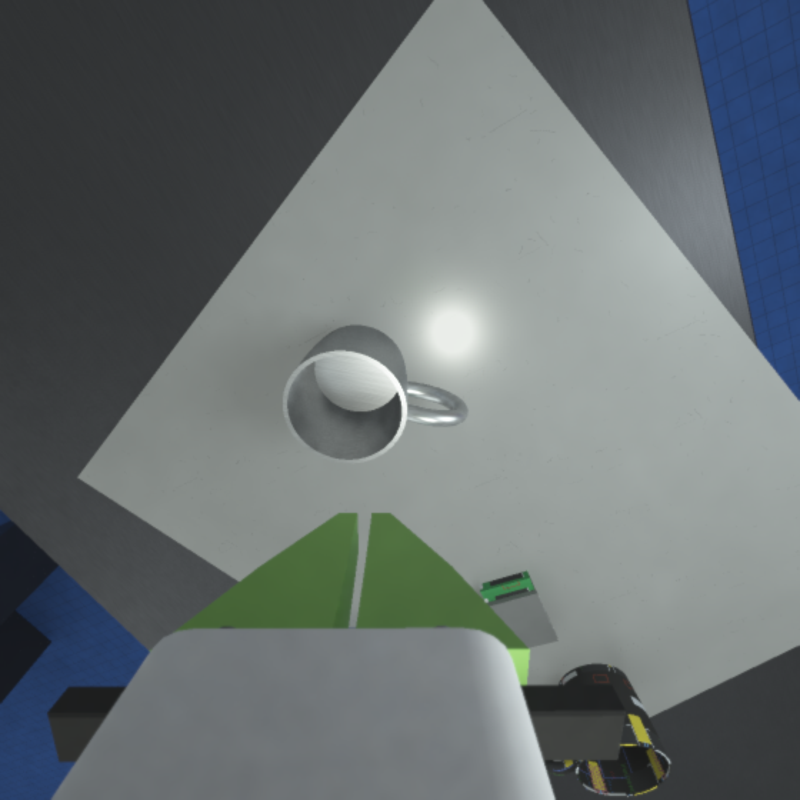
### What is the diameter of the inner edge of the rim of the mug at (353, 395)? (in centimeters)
7 centimetres

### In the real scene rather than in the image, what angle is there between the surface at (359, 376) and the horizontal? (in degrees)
0°

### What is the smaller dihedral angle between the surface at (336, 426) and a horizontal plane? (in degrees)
88°

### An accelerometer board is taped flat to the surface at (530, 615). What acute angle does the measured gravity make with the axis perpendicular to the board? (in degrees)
8°

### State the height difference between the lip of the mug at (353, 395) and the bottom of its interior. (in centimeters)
6 centimetres

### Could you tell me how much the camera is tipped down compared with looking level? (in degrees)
65°

